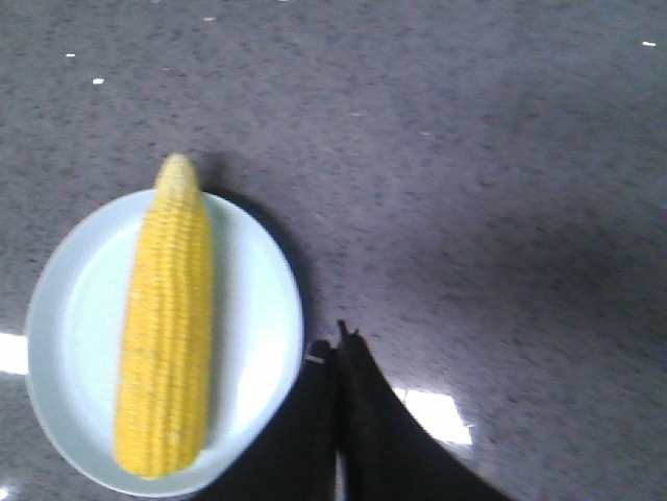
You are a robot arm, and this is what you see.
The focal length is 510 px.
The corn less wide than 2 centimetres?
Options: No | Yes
No
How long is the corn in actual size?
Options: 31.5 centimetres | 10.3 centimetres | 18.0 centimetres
18.0 centimetres
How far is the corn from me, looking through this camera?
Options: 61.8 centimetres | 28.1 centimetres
28.1 centimetres
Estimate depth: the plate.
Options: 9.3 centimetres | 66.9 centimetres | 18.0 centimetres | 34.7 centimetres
34.7 centimetres
